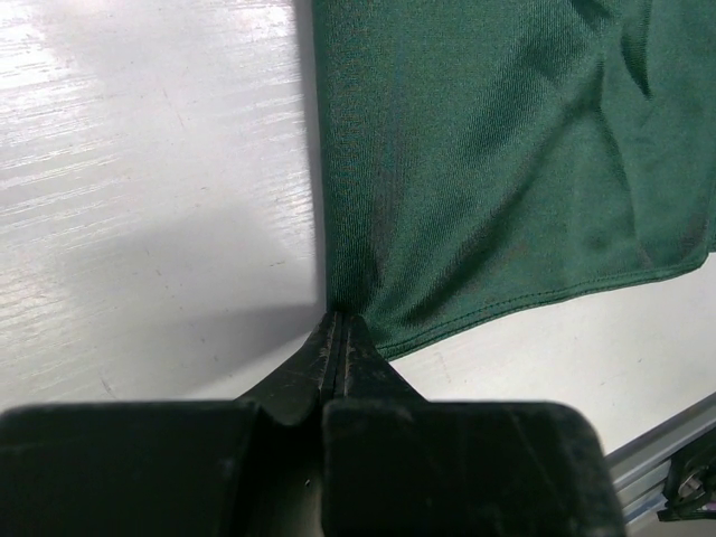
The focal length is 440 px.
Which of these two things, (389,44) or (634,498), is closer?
(389,44)

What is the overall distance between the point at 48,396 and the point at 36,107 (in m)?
0.082

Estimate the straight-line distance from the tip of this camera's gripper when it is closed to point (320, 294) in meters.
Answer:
0.013

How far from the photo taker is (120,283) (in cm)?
12.4

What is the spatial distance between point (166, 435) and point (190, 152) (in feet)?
0.333

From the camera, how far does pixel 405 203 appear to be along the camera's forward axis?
0.484ft

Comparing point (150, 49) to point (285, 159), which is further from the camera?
point (285, 159)

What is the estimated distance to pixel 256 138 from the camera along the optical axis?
0.404 ft

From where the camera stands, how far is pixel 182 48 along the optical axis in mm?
108

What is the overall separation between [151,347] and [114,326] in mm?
13

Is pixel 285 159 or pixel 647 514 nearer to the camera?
pixel 285 159

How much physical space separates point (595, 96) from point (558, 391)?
15.3 centimetres

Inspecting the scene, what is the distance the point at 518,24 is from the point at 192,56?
4.01 inches

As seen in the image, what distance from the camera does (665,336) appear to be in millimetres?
264

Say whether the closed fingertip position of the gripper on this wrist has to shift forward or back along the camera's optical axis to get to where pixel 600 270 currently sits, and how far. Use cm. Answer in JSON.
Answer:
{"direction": "forward", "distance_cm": 5.9}

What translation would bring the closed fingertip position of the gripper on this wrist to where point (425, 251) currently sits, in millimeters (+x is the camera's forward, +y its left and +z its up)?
(9, -29, 25)

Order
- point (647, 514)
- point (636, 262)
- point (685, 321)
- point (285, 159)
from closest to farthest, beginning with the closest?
point (285, 159), point (636, 262), point (685, 321), point (647, 514)

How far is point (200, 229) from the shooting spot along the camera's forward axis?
0.127m

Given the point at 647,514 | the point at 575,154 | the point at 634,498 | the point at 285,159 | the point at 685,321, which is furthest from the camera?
the point at 647,514

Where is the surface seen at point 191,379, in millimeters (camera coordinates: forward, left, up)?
(145, 56, -35)

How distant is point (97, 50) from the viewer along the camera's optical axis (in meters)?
0.101

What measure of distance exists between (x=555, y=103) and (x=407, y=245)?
0.249 feet

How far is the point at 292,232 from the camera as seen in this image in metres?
0.139

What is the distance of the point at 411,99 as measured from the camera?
135 mm

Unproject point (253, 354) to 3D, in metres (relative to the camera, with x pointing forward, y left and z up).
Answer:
(0.151, 0.037, -0.027)

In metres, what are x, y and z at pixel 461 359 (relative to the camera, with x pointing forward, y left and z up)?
(0.197, -0.045, -0.038)

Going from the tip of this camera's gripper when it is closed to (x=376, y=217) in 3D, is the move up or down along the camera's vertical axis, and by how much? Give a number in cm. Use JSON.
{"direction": "up", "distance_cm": 3.5}
